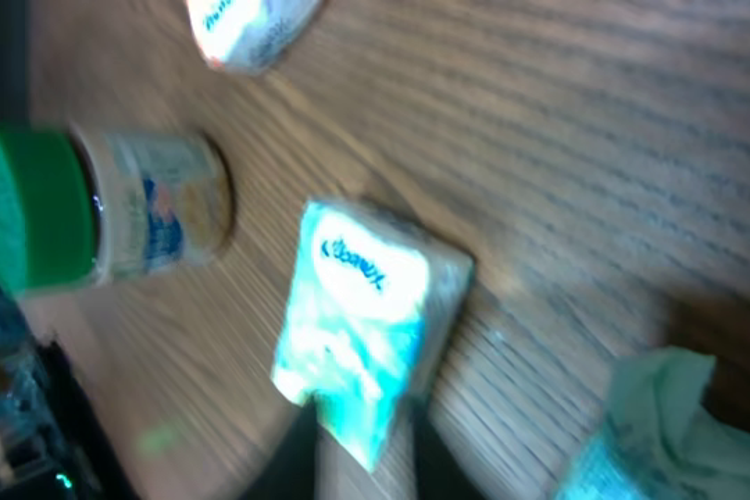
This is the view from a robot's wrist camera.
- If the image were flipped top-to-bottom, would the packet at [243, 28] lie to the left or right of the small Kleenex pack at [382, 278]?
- Left
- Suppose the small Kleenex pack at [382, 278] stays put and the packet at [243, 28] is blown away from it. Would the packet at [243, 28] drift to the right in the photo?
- No
